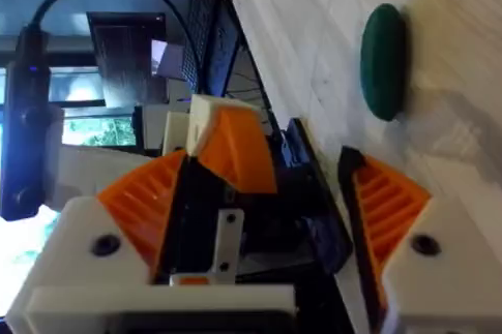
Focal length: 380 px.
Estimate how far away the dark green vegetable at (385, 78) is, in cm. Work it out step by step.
Actual size ~ 9.0 cm
Edges: (385, 3), (385, 120)
Apparent size = 120 - 3 = 117 px
Distance = focal length * actual size / apparent size = 380 * 9.0 / 117 = 29.2 cm
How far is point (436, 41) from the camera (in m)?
0.264
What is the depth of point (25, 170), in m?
0.296
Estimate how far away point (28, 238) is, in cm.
306.2
